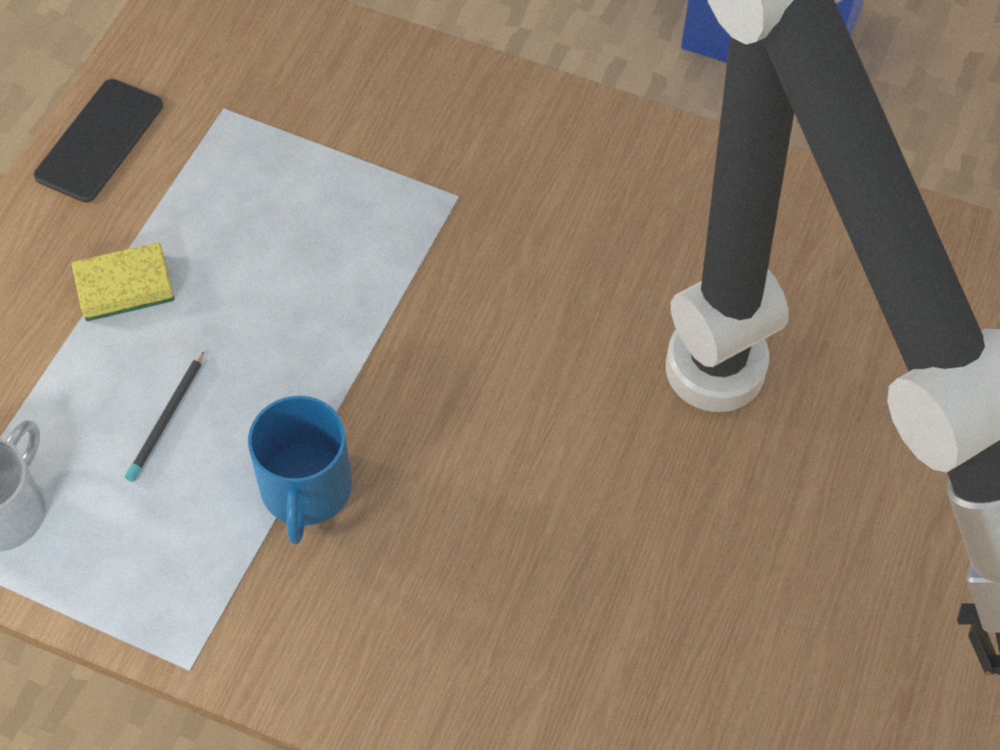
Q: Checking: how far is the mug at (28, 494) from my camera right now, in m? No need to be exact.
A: 1.5
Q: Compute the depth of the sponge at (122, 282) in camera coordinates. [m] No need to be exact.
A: 1.6
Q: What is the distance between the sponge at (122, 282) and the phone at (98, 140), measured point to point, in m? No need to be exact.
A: 0.2
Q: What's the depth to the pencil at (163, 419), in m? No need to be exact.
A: 1.6
